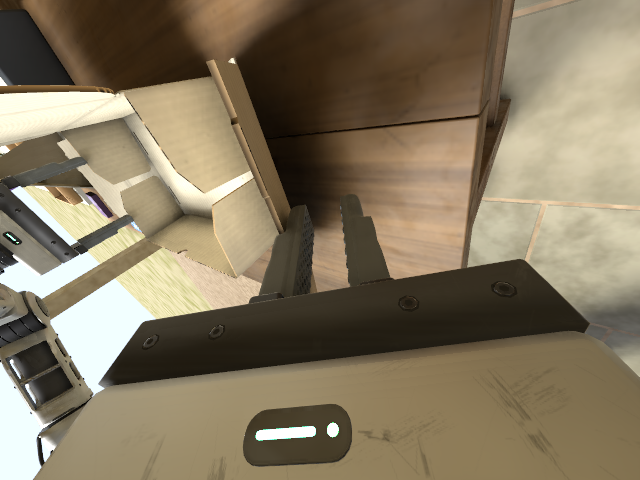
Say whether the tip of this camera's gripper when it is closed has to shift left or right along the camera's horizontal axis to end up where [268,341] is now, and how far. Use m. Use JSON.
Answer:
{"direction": "left", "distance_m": 0.017}

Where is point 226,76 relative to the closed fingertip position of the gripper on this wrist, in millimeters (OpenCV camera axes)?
(-42, -50, -54)

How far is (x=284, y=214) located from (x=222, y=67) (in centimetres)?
7.7

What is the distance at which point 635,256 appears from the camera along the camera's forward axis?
76.4 cm

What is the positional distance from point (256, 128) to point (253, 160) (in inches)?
2.10

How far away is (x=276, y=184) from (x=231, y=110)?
0.07 m

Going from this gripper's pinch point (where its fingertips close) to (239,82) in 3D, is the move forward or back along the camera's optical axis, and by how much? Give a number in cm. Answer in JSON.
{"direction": "back", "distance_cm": 2.1}

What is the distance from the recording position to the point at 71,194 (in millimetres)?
1092

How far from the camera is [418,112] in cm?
15.0

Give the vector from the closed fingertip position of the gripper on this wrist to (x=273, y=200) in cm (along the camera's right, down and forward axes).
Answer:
(-2.7, -0.4, -3.0)

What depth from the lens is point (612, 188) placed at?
70.2 centimetres

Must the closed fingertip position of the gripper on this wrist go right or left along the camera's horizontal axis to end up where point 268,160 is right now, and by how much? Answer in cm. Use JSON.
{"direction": "left", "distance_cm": 3.6}

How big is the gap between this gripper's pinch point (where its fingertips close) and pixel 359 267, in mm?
68

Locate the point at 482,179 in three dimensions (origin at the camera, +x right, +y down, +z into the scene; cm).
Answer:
(26.7, -9.9, 40.1)

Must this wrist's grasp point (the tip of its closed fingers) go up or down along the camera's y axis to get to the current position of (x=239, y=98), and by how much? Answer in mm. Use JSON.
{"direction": "up", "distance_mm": 50}

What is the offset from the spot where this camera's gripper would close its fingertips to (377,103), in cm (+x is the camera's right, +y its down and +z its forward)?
(3.4, -7.4, 0.9)

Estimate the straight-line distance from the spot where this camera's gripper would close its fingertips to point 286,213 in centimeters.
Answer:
2.9

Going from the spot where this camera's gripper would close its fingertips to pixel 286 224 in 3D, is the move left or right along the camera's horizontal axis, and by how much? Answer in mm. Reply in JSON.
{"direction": "left", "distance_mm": 24}

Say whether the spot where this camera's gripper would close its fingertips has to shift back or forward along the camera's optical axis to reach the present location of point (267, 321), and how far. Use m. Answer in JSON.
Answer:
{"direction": "back", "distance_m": 0.088}

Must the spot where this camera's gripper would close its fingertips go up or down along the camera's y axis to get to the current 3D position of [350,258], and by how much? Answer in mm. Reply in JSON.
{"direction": "down", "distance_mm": 23}
